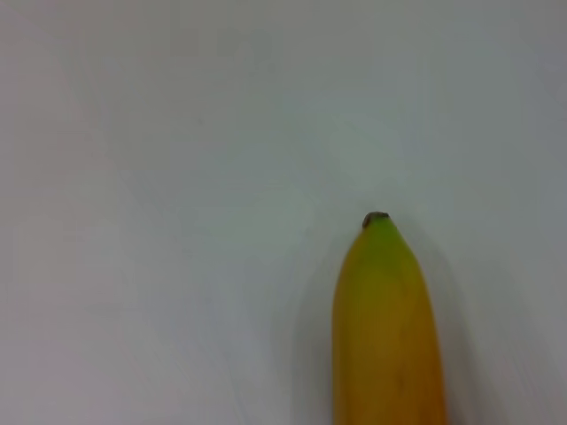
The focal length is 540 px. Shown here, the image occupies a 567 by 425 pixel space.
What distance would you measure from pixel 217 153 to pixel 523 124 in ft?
0.411

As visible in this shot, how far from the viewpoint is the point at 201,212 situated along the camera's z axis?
223mm

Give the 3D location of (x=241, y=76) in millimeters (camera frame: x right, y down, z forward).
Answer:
(-16, -62, 244)

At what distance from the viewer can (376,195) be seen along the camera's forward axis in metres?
0.217

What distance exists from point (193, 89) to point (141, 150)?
0.037m

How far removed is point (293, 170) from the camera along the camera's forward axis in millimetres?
224

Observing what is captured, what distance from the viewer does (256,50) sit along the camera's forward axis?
24.6 centimetres

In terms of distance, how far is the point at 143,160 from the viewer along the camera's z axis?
23.3cm

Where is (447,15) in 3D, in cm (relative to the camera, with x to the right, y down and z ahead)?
(7.4, -8.7, 23.7)

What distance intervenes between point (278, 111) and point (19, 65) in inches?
5.11

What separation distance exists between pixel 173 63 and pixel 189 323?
0.120 m

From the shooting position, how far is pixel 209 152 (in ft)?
0.757

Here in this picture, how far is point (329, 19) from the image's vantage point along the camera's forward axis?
0.245 metres

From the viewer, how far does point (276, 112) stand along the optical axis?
0.234 m

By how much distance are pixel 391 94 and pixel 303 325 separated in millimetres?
103

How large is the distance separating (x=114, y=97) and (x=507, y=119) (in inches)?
6.69

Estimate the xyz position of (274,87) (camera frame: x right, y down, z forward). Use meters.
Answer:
(-0.002, -0.057, 0.239)

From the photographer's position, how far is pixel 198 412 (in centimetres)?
20.4
